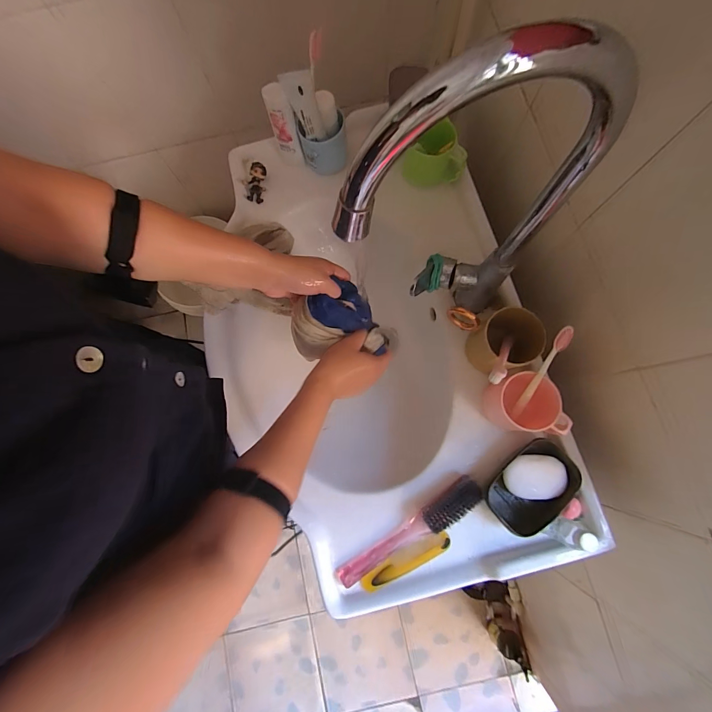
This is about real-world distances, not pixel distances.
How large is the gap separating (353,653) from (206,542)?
47.07 inches

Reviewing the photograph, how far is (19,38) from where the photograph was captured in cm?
59.0

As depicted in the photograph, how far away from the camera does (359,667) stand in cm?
112.7

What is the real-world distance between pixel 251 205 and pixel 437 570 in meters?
0.668

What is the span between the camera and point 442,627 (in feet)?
3.696

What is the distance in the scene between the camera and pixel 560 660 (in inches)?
38.86

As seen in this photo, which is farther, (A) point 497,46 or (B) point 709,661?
(B) point 709,661

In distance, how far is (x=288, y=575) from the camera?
1.200 meters

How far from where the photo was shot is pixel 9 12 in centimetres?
55.7

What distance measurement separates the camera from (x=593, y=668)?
3.041 feet

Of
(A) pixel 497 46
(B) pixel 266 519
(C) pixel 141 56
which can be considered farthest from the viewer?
(C) pixel 141 56

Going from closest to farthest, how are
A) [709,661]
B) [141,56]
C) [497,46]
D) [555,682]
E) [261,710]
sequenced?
[497,46], [709,661], [141,56], [555,682], [261,710]

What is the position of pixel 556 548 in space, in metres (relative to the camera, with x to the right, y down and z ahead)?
(0.269, 0.257, 0.451)

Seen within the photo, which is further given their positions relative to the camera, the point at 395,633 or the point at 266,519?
the point at 395,633

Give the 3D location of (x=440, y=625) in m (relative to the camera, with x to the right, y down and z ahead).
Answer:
(0.283, 0.902, 1.127)

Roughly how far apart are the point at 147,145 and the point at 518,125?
829mm

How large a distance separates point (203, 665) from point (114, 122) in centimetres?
158.4

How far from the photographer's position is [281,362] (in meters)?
0.606

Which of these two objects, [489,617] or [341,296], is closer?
[341,296]

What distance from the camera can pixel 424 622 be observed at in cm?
113.1

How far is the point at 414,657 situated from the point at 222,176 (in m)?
1.614

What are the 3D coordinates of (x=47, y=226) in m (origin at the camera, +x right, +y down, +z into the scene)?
(-0.259, -0.109, 0.284)

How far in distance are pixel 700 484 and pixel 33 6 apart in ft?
3.957
